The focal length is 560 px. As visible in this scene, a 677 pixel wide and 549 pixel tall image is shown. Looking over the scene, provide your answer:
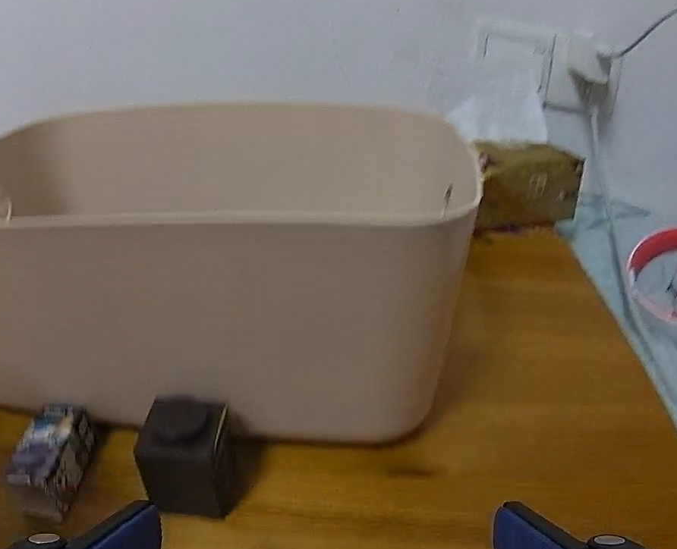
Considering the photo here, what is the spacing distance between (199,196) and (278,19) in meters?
0.31

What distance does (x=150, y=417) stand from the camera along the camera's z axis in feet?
0.71

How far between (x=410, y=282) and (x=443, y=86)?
19.07 inches

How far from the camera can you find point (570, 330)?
35.4cm

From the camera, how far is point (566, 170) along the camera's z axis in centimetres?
48.7

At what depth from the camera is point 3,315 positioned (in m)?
0.22

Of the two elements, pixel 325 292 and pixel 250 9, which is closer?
pixel 325 292

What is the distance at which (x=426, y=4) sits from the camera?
1.895ft

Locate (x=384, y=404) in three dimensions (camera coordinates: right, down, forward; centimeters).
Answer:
(1.9, 5.4, 23.3)

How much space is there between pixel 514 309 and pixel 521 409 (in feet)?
0.34

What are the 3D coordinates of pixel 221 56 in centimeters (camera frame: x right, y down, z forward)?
(-13.2, -25.9, 62.0)

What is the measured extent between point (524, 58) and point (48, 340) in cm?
56.9

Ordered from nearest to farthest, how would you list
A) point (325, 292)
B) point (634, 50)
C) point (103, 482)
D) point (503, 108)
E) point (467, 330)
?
point (325, 292) < point (103, 482) < point (467, 330) < point (503, 108) < point (634, 50)

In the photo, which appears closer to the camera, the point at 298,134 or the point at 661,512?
the point at 661,512

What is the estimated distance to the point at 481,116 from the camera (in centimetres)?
50.2

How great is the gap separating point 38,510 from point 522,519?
0.671ft

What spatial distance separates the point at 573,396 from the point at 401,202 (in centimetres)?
16.8

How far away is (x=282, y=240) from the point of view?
0.622 ft

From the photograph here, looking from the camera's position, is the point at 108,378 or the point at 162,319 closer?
the point at 162,319

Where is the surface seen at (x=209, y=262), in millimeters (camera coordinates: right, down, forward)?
(-44, -5, 194)

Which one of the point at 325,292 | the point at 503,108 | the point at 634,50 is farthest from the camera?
the point at 634,50

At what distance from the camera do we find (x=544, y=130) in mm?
524

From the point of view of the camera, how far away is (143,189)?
1.304ft
